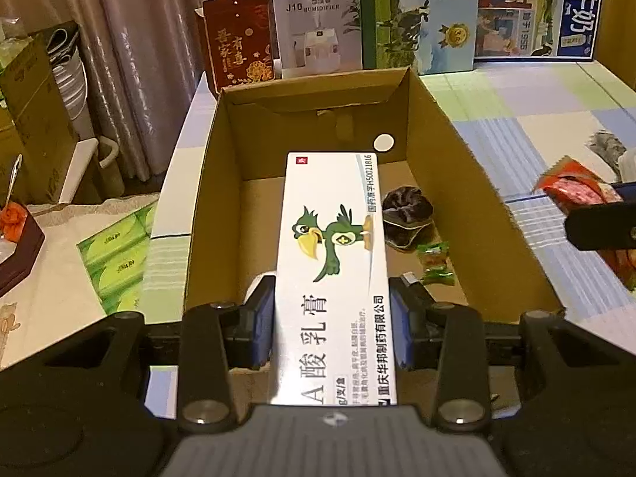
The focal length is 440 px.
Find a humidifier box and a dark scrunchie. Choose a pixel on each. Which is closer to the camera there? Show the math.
Humidifier box: pixel (317, 22), depth ≈ 65.5 cm
Dark scrunchie: pixel (406, 214), depth ≈ 41.9 cm
Depths: 41.9 < 65.5
Closer: dark scrunchie
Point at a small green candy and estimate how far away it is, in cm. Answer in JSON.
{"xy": [437, 263], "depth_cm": 40.7}
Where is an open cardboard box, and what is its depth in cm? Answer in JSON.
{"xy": [469, 183], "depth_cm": 34.4}
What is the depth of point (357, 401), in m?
0.120
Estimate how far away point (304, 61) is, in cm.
69.5
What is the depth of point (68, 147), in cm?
122.0
